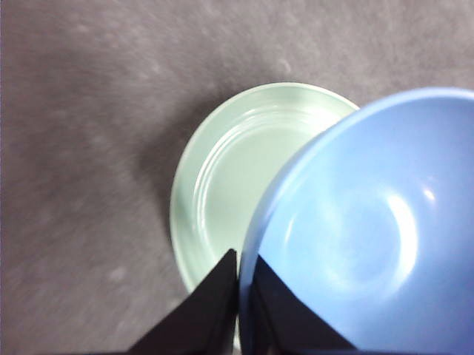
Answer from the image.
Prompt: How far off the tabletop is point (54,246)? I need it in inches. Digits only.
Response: 0.0

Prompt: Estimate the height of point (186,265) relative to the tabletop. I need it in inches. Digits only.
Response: 0.9

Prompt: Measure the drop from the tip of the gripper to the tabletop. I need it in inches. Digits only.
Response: 4.9

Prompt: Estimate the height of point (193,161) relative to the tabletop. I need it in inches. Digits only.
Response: 0.8

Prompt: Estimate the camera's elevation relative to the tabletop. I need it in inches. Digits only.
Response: 9.6

